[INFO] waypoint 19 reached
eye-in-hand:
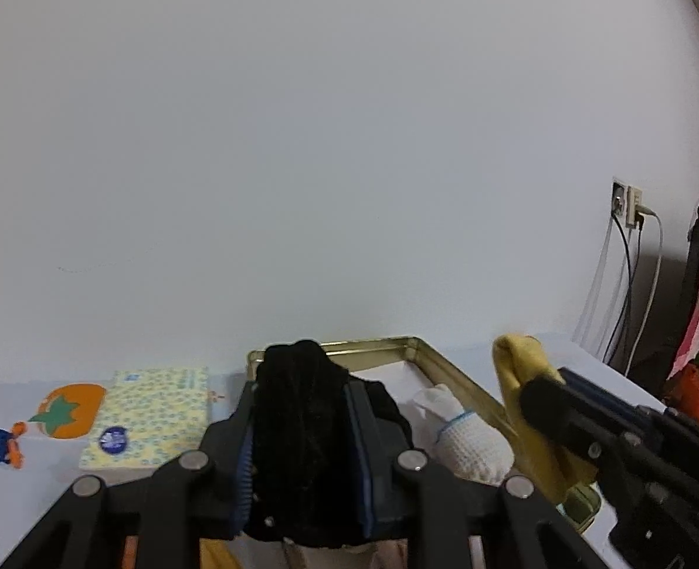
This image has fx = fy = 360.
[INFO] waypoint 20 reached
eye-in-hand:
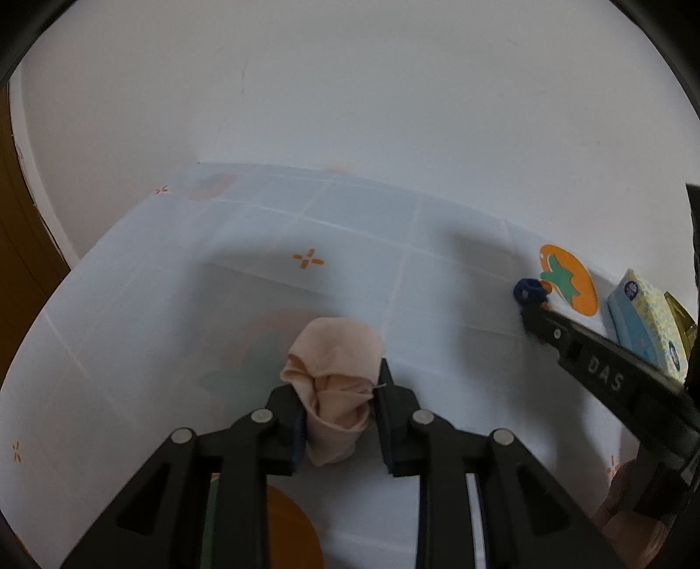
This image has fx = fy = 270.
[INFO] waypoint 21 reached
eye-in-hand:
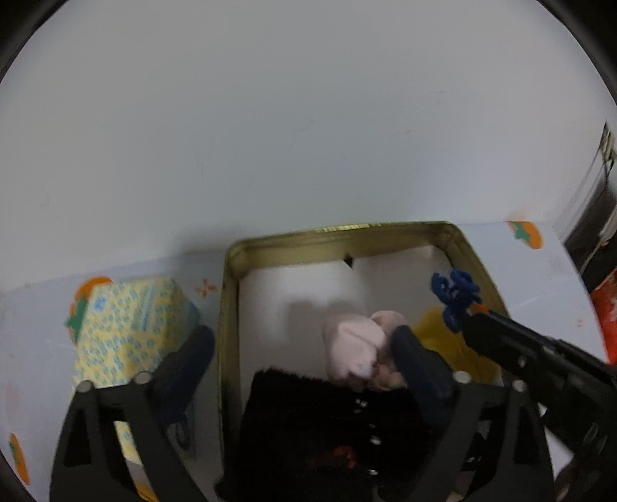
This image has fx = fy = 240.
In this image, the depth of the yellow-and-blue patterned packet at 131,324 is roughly 0.114 metres.
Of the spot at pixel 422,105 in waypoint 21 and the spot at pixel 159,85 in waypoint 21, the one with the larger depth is the spot at pixel 422,105 in waypoint 21.
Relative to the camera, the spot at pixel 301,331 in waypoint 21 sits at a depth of 0.167 metres.
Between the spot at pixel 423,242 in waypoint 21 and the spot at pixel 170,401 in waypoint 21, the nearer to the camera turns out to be the spot at pixel 170,401 in waypoint 21.
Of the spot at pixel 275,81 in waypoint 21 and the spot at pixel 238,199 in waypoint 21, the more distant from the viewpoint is the spot at pixel 238,199 in waypoint 21.
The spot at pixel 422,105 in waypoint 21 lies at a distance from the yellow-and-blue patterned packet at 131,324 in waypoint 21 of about 0.246 metres.
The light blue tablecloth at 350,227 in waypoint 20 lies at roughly 0.205 metres from the camera.
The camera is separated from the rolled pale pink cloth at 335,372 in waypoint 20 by 0.092 metres.
